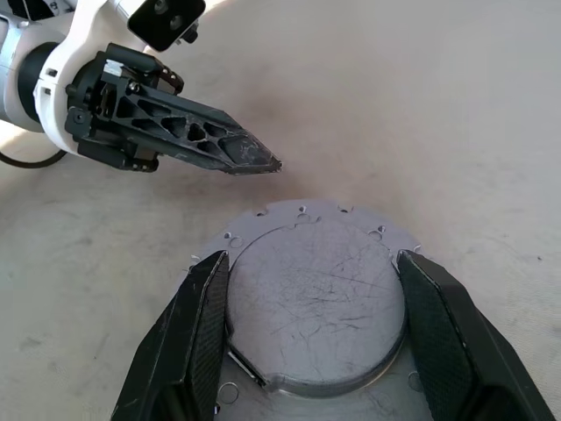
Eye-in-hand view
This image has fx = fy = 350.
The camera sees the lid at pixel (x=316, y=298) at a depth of 10 cm.
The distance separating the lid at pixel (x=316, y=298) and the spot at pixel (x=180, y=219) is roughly 13 cm.
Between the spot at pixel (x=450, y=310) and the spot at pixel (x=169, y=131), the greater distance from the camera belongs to the spot at pixel (x=169, y=131).
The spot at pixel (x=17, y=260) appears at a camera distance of 21 cm.
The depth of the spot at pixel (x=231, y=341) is 9 cm.
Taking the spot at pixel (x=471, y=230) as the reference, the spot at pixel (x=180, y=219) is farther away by 4 cm.
